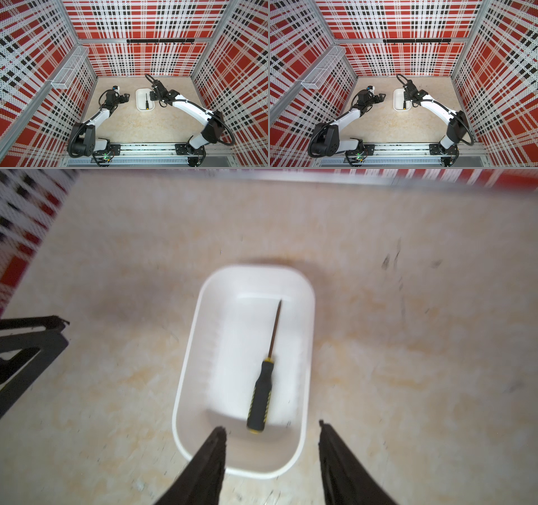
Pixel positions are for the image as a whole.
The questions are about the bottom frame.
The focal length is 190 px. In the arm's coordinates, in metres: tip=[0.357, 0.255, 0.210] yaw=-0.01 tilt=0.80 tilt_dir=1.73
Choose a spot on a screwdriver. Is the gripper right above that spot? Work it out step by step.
Screwdriver: pixel (264, 390)
Where the gripper would land: (290, 413)
Error right in the picture ≈ -0.034 m
Error up in the picture ≈ 0.030 m
Picture right, in the arm's axes = (cos(yaw), sin(yaw)) = (cos(-0.01), sin(-0.01)) = (1.000, -0.010)
Picture up, in the arm's axes = (-sin(yaw), cos(yaw)) = (0.010, 1.000)
Move = error right × picture right + error up × picture up = -0.034 × (1.000, -0.010) + 0.030 × (0.010, 1.000) = (-0.034, 0.030) m
New position = tip + move = (0.357, 0.255) + (-0.034, 0.030) = (0.323, 0.285) m
Length of the move = √((-0.034)² + 0.030²) = 0.045 m
Lined up (within 0.02 m)? 0.045 ≥ 0.02, so no
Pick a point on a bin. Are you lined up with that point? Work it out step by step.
Bin: pixel (189, 372)
Where the gripper would land: (290, 413)
Error right in the picture ≈ -0.131 m
Error up in the picture ≈ 0.051 m
Picture right, in the arm's axes = (cos(yaw), sin(yaw)) = (cos(-0.01), sin(-0.01)) = (1.000, -0.010)
Picture up, in the arm's axes = (-sin(yaw), cos(yaw)) = (0.010, 1.000)
Move = error right × picture right + error up × picture up = -0.131 × (1.000, -0.010) + 0.051 × (0.010, 1.000) = (-0.130, 0.052) m
New position = tip + move = (0.357, 0.255) + (-0.130, 0.052) = (0.227, 0.307) m
Length of the move = √((-0.130)² + 0.052²) = 0.140 m
Lined up (within 0.02 m)? 0.140 ≥ 0.02, so no
